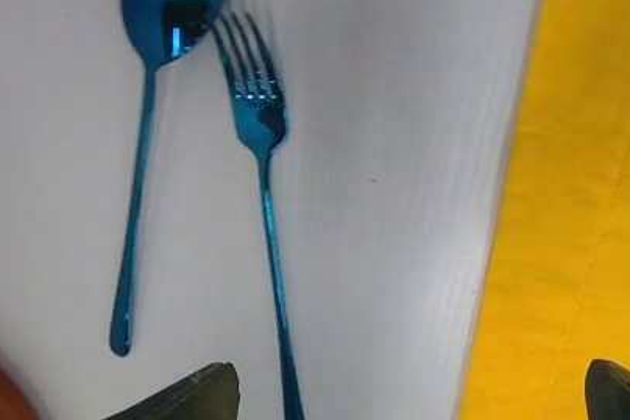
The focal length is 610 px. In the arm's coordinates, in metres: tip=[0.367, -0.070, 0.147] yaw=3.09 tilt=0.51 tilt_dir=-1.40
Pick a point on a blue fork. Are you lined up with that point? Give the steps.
Blue fork: pixel (267, 203)
Going straight down, the gripper lands at: (448, 235)
Offset right in the image ≈ -0.081 m
Offset up in the image ≈ 0.012 m
Image right, in the arm's axes = (cos(yaw), sin(yaw)) = (cos(3.09), sin(3.09)) = (-0.999, 0.052)
Image up, in the arm's axes = (-sin(yaw), cos(yaw)) = (-0.052, -0.999)
Move = offset right × image right + offset up × image up = -0.081 × (-0.999, 0.052) + 0.012 × (-0.052, -0.999) = (0.080, -0.016) m
New position = tip + move = (0.367, -0.070) + (0.080, -0.016) = (0.447, -0.086) m
Length of the move = √(0.080² + (-0.016)²) = 0.082 m
Lined up (within 0.02 m)? 0.082 ≥ 0.02, so no
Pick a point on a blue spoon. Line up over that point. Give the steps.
Blue spoon: pixel (148, 125)
Going straight down, the gripper lands at: (448, 235)
Offset right in the image ≈ -0.132 m
Offset up in the image ≈ 0.046 m
Image right, in the arm's axes = (cos(yaw), sin(yaw)) = (cos(3.09), sin(3.09)) = (-0.999, 0.052)
Image up, in the arm's axes = (-sin(yaw), cos(yaw)) = (-0.052, -0.999)
Move = offset right × image right + offset up × image up = -0.132 × (-0.999, 0.052) + 0.046 × (-0.052, -0.999) = (0.129, -0.053) m
New position = tip + move = (0.367, -0.070) + (0.129, -0.053) = (0.496, -0.123) m
Length of the move = √(0.129² + (-0.053)²) = 0.139 m
Lined up already (within 0.02 m)? 0.139 ≥ 0.02, so no
